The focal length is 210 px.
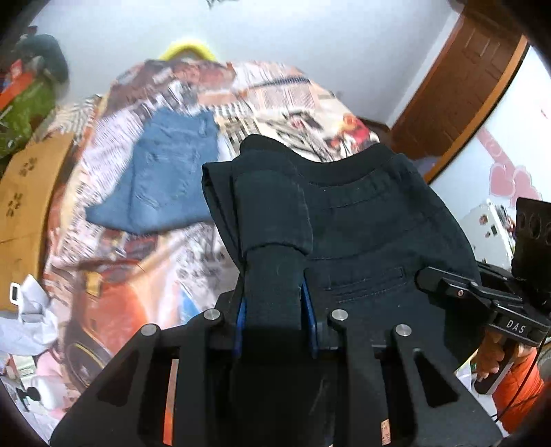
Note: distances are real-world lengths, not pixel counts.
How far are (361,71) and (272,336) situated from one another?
6.660 feet

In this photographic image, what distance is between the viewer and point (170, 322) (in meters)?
0.213

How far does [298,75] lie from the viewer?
566mm

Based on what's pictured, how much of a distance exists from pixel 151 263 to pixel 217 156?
8.85 inches

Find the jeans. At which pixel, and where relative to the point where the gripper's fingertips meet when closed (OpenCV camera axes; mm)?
(165, 179), offset (-202, -112, 213)

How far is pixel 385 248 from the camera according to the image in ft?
0.439

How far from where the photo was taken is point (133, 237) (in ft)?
0.949

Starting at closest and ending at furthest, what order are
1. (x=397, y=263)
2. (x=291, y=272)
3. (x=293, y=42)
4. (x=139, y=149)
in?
(x=291, y=272), (x=397, y=263), (x=139, y=149), (x=293, y=42)

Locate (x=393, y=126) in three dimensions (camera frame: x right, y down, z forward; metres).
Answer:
(1.329, -1.085, 1.966)

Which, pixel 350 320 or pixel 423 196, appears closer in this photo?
pixel 350 320

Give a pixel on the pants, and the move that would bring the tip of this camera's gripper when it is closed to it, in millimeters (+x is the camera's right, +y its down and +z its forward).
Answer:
[362, 220], offset (61, -36, 12)

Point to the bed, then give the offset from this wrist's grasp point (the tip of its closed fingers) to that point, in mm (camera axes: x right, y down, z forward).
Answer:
(114,275), offset (-238, 44, 104)

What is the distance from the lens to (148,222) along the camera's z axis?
0.298 m

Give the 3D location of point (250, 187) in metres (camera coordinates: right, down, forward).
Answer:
(-0.016, -0.021, 0.128)

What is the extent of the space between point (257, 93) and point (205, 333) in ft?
2.034

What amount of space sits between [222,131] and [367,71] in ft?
5.702

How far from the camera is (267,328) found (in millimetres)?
82

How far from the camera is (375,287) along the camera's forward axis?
0.403 feet

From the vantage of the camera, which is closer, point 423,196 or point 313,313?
point 313,313

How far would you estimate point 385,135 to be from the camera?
6.596 ft
